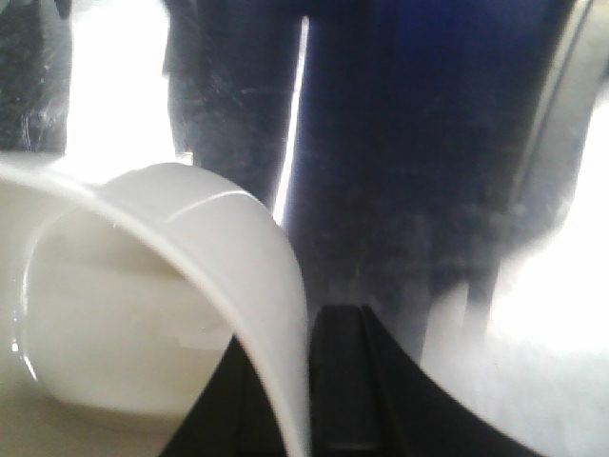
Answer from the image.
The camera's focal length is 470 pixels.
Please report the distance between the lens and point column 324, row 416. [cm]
Roughly 7.8 cm.
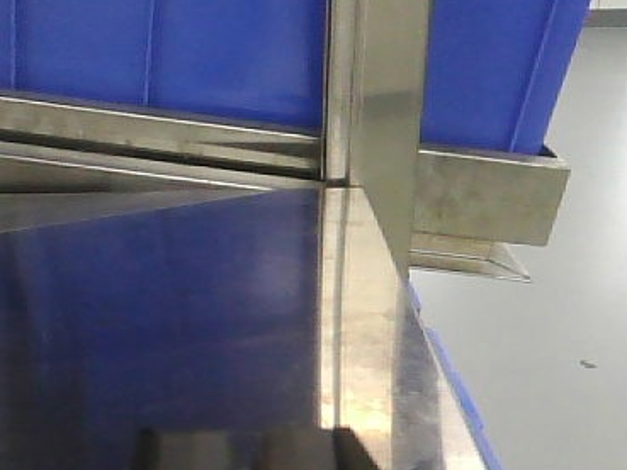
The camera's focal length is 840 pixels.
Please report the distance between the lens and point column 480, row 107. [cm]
Roughly 63.1 cm.
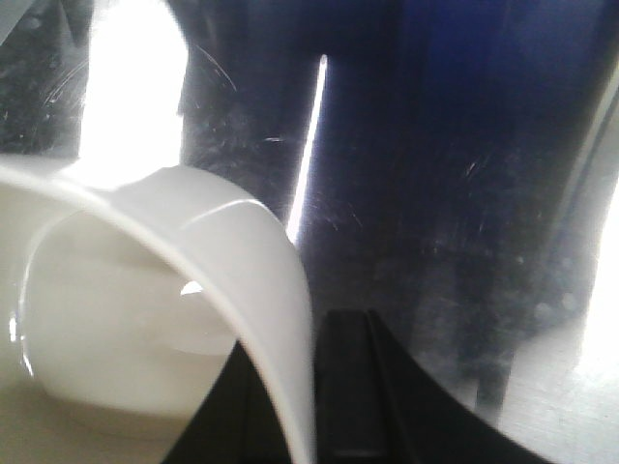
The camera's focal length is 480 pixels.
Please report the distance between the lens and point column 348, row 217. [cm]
Roughly 32.2 cm.
